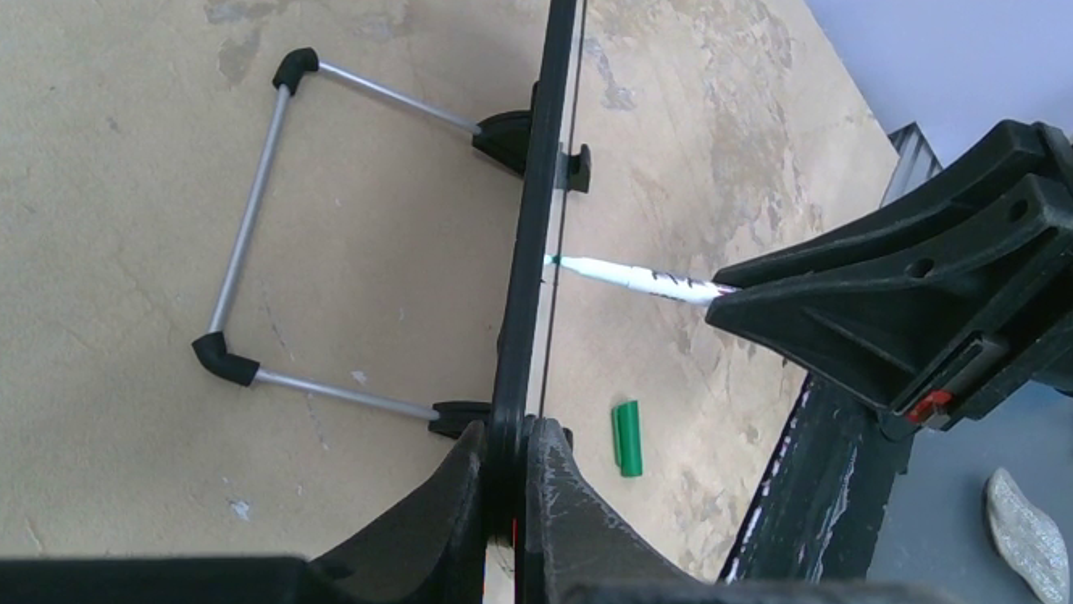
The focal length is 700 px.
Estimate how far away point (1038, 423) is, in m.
0.768
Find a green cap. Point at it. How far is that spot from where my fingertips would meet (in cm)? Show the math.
Where the fingertips would meet: pixel (517, 436), depth ≈ 14.8 cm
Green cap: pixel (626, 412), depth ≈ 38.5 cm
Forward = object depth - fingertip depth = 38.5 - 14.8 = 23.7 cm
Right of the fingertips ≈ 4.8 cm
Down from the fingertips ≈ 2.7 cm
Total distance = sqrt(forward^2 + right^2 + down^2) = sqrt(23.7^2 + 4.8^2 + 2.7^2) = 24.3 cm
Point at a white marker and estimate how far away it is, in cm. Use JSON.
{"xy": [636, 278], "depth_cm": 28.6}
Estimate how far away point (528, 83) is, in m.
0.416
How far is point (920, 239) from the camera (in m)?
0.252
